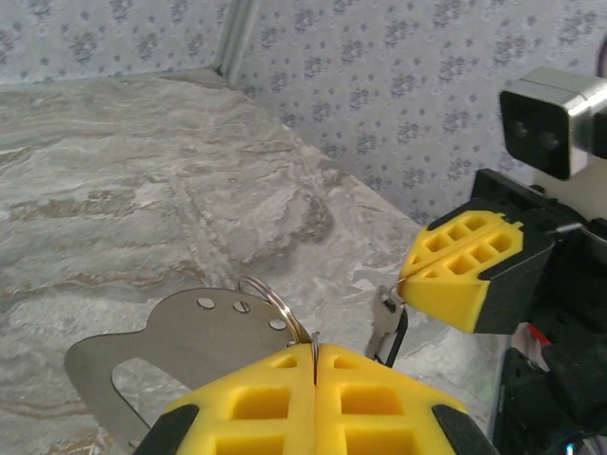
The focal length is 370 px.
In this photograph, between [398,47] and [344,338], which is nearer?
[344,338]

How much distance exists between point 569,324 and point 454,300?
6.7 cm

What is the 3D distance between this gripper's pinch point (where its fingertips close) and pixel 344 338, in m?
0.339

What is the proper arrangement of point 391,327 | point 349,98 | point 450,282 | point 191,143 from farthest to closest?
point 349,98, point 191,143, point 391,327, point 450,282

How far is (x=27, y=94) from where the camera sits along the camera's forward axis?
1.583 feet

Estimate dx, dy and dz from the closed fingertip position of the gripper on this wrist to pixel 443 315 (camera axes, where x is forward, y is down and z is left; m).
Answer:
(0.093, 0.009, -0.066)

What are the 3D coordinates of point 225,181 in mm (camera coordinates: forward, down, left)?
(525, -66, 117)

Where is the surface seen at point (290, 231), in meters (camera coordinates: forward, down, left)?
(0.508, 0.005, 0.024)

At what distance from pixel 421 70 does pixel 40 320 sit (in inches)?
25.49

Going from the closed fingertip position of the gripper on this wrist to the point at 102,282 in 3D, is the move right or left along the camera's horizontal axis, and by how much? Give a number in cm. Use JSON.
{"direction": "left", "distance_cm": 19.3}

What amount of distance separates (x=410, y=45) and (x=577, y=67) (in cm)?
25.4

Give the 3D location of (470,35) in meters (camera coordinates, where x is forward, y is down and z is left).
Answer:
(0.593, -0.310, -0.262)

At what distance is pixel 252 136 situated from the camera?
2.108ft

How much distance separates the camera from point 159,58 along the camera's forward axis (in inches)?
27.00

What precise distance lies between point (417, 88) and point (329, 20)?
0.694ft

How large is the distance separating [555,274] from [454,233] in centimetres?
5.5

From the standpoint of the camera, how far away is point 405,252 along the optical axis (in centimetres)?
58.8

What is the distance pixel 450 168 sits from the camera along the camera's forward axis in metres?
0.688

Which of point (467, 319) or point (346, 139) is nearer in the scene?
point (467, 319)

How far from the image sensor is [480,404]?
1.417 ft

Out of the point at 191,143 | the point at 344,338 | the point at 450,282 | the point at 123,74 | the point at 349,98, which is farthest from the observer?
the point at 349,98

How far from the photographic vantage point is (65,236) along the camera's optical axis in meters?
0.362

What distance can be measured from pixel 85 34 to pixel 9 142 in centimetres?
23.4

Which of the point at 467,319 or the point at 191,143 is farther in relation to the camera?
the point at 191,143

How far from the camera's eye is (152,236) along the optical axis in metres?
0.406

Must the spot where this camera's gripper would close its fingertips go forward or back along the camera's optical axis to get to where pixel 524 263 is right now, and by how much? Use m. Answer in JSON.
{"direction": "forward", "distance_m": 0.079}

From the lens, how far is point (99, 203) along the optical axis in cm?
40.7
